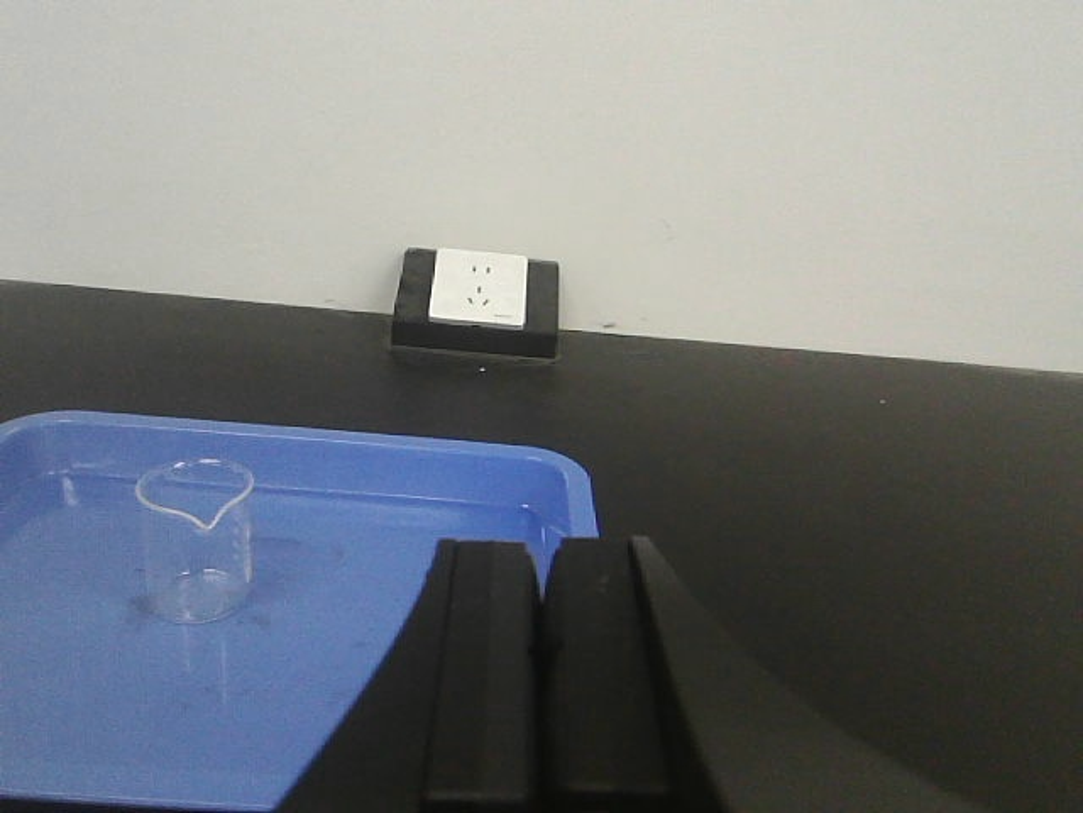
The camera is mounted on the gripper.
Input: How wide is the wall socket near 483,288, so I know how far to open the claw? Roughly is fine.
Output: 9 cm
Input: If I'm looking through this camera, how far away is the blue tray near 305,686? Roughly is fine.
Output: 36 cm
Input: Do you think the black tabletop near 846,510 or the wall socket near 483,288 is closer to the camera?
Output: The black tabletop
